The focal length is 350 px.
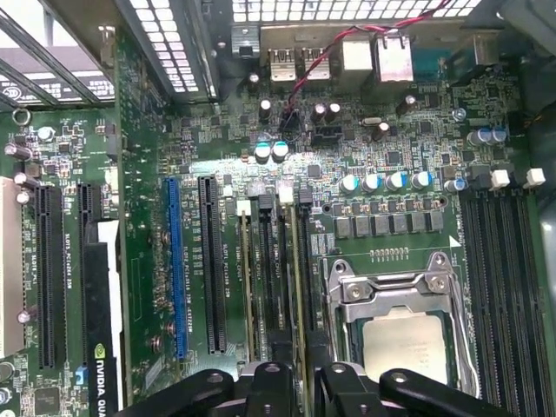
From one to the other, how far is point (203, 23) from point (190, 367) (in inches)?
6.35

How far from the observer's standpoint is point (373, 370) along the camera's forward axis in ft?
0.579

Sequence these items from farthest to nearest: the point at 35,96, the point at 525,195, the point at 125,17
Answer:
the point at 525,195 → the point at 35,96 → the point at 125,17

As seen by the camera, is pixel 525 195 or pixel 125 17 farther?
pixel 525 195

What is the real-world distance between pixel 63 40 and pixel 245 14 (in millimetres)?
123

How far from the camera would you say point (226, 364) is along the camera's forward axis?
17.8 centimetres

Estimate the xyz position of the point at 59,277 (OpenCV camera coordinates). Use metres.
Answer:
(-0.111, 0.033, 0.175)

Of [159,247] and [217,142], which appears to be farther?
[217,142]

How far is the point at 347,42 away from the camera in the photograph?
168mm

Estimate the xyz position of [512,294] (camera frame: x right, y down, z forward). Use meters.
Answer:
(0.130, 0.044, 0.187)

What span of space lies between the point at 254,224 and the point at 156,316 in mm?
69

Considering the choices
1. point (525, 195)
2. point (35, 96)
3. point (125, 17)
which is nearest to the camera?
point (125, 17)

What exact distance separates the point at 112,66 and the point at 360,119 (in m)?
0.129

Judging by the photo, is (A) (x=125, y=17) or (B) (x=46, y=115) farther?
(B) (x=46, y=115)

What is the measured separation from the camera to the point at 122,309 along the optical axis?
11.2 cm

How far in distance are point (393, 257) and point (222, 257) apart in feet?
0.305

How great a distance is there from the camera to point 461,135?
198mm

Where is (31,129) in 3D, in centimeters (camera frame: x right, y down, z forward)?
(-13.1, -4.5, 18.1)

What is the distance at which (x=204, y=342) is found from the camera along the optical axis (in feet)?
0.586

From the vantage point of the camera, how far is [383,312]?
7.05 inches

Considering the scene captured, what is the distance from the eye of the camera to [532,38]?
0.511ft

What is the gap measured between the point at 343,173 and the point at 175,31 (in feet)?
0.356

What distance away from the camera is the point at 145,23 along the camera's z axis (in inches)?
4.67
